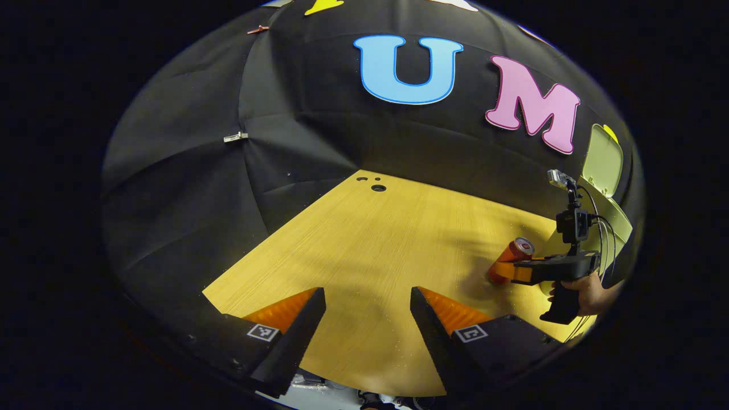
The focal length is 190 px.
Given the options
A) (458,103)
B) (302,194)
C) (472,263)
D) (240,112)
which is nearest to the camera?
(472,263)

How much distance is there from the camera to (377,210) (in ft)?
1.733

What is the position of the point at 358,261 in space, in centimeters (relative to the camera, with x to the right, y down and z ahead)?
(-1.1, 11.7, 36.1)

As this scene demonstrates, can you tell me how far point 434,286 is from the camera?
308mm

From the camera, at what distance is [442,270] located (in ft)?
1.125

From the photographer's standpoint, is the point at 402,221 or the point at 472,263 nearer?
the point at 472,263

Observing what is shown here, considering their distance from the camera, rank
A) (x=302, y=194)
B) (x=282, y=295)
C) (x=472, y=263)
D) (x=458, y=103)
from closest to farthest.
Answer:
(x=282, y=295) < (x=472, y=263) < (x=458, y=103) < (x=302, y=194)

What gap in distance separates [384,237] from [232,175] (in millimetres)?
580

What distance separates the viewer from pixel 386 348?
0.201m

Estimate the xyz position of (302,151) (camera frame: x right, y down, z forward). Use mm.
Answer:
(-254, -284, 687)

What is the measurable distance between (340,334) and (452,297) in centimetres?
21.5

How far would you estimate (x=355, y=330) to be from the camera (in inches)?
9.03

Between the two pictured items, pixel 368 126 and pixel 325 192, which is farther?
pixel 325 192

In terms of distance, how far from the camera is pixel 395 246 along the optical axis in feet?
1.319

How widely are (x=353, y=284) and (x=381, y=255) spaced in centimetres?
9.7

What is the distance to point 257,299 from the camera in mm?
251

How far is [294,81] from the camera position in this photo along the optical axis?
1.645 feet

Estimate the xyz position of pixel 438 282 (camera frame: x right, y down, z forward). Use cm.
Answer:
(14.8, 16.0, 31.5)

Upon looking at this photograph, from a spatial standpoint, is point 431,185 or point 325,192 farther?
point 325,192

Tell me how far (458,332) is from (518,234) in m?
0.584

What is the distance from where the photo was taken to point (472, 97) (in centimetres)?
36.6

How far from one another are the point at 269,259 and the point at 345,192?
360mm

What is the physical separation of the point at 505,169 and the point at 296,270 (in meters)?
0.699
